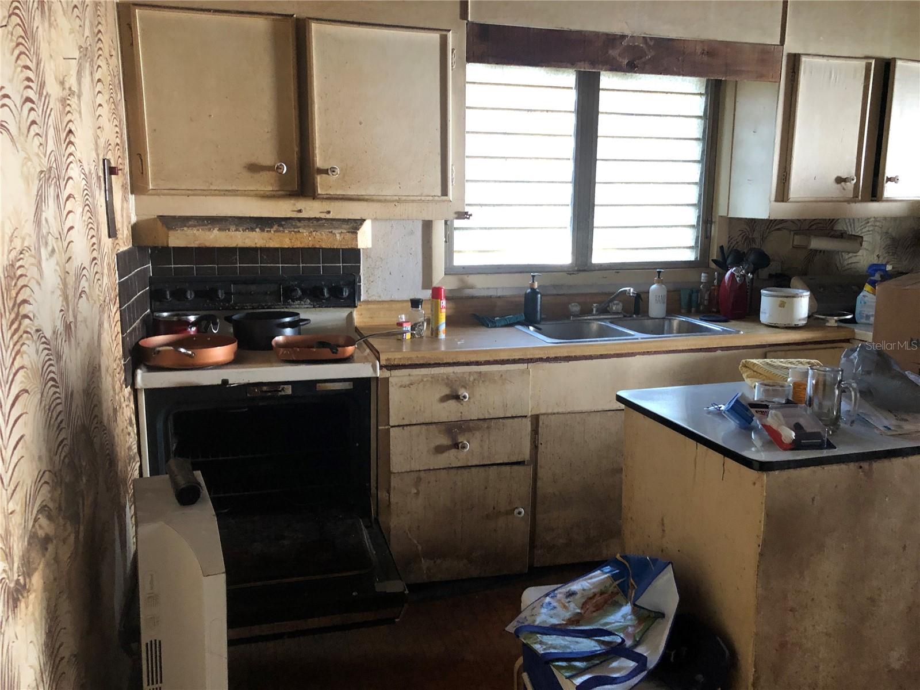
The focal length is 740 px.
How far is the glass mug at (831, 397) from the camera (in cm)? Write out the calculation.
Edges: (832, 366), (832, 433)
True size ≈ 13.4 cm
Size in the image = 433 − 366 = 67 px
Distance from the camera = focal length × true size / size in the image = 740 × 13.4 / 67 = 148.0 cm
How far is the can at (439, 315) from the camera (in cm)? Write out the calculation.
Edges: (438, 285), (438, 338)
True size ≈ 20.3 cm
Size in the image = 338 − 285 = 53 px
Distance from the camera = focal length × true size / size in the image = 740 × 20.3 / 53 = 283.4 cm
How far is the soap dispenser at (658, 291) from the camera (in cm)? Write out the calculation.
Edges: (658, 269), (657, 318)
True size ≈ 21.8 cm
Size in the image = √((658 − 657)² + (318 − 269)²) = 49 px
Distance from the camera = focal length × true size / size in the image = 740 × 21.8 / 49 = 329.2 cm
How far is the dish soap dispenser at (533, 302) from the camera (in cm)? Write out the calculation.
Edges: (532, 273), (532, 325)
True size ≈ 22.6 cm
Size in the image = 325 − 273 = 52 px
Distance from the camera = focal length × true size / size in the image = 740 × 22.6 / 52 = 321.6 cm
